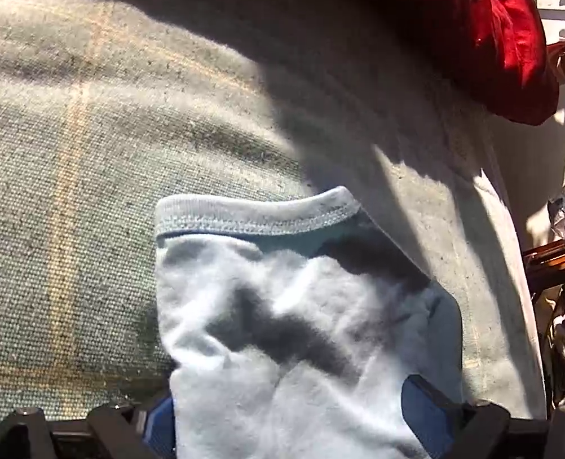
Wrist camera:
I want to know how far point (365, 74) is from the camera. Report lengths in cm.
32.5
I'd like to know the distance between point (299, 144) and point (142, 377). Report lengths in cm.
14.6
Depth of point (168, 56) from the viewer? Report lengths in cm.
18.2
Estimate how far from the lens point (230, 439) is. Report lengths in cm.
12.2
Is point (52, 186) at less than 6.3 cm from the camera?
No.
In the actual world, point (365, 74) is how far from point (337, 100)? Report lengths in cm.
7.2
Compute the depth of point (337, 100) in camera coordinates. Report lengths in cm.
27.3
